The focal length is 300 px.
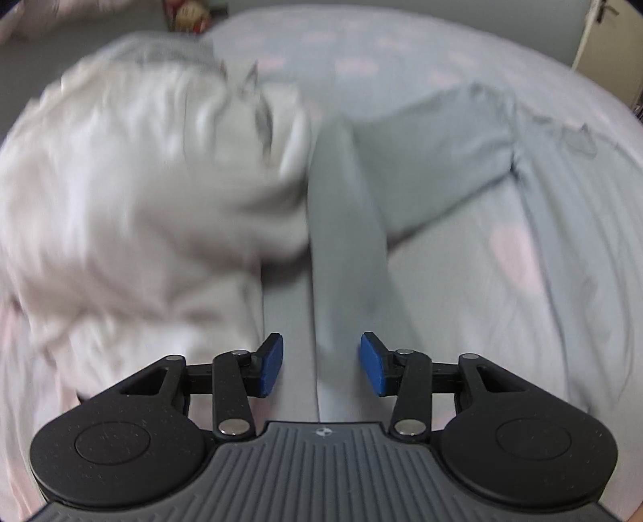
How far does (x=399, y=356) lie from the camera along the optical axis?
0.103 metres

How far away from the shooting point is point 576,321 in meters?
0.195

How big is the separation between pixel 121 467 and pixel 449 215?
0.911 feet

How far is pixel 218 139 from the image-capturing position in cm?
17.9

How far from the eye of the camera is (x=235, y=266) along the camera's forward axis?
0.173m

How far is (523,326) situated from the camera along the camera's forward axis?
0.200 metres

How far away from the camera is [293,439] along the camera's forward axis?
5.7 centimetres

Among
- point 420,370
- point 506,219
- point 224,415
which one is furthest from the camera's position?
point 506,219

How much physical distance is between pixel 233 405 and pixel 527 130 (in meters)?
0.491

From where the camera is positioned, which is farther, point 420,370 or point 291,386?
point 291,386

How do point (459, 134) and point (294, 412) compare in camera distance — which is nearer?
point (294, 412)

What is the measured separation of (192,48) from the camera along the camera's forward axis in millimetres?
251

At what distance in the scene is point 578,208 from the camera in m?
0.268

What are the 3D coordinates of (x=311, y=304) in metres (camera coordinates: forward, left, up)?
(0.211, 0.009, -0.028)

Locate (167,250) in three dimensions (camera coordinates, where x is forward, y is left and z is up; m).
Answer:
(0.155, 0.089, 0.008)

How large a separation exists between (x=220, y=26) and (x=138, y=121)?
30.33 inches

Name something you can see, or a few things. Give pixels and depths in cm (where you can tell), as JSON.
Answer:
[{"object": "shirt", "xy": [349, 225]}, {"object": "bed", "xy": [522, 281], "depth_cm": 22.0}]

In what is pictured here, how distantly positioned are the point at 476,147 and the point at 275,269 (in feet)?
0.900
